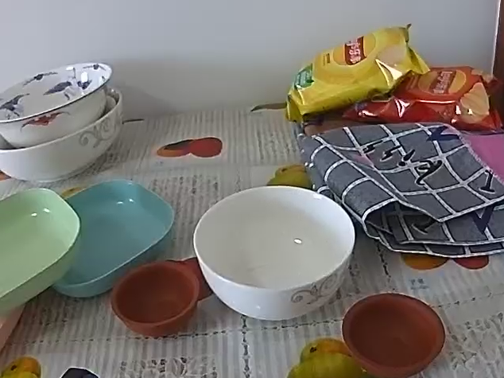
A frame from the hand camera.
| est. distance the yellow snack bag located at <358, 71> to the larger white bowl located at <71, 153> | 35.3 cm |
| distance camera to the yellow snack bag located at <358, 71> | 57.0 cm |
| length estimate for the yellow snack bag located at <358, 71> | 16.7 cm |
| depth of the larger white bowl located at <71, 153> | 50.8 cm |
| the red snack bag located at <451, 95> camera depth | 56.5 cm |
